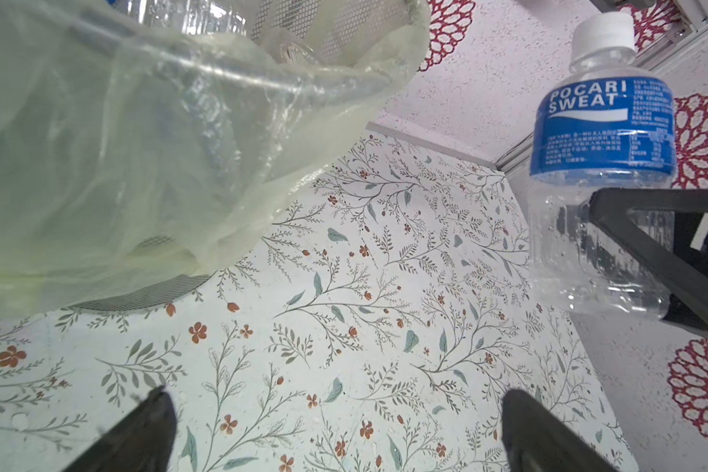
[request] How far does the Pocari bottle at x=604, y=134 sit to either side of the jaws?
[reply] Right by 0.127 metres
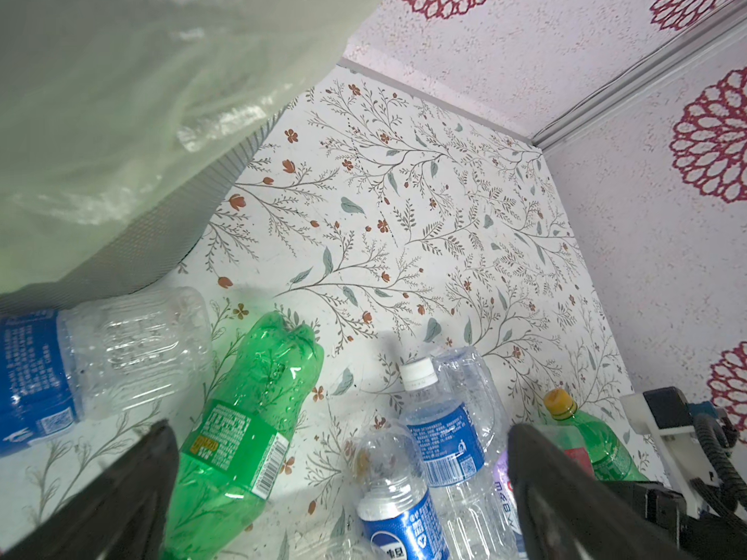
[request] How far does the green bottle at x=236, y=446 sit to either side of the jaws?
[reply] Left by 0.067 metres
